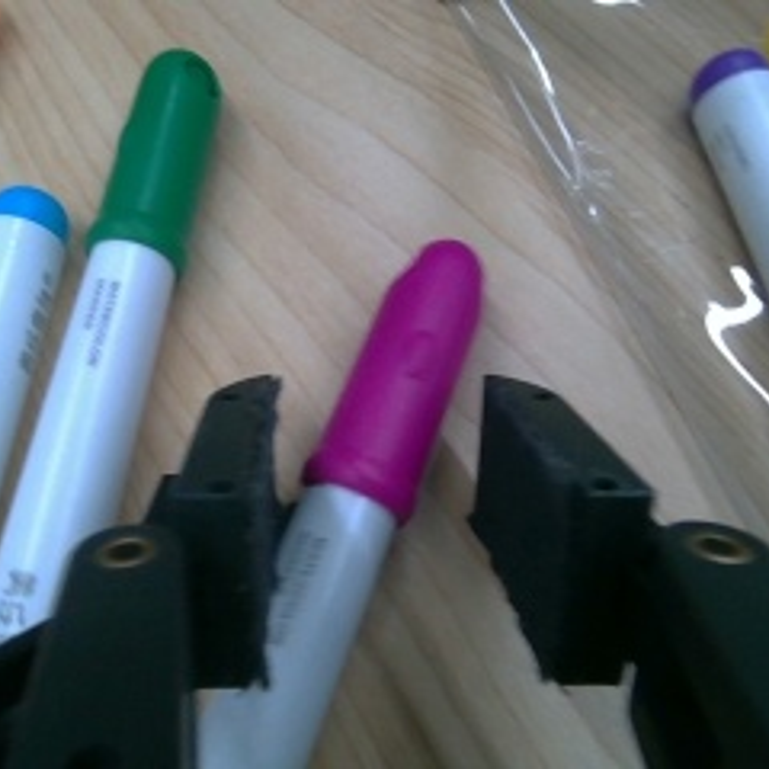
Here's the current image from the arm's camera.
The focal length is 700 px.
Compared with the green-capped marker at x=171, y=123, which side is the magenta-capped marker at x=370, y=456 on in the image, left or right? right
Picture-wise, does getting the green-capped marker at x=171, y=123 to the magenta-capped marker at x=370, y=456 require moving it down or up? down
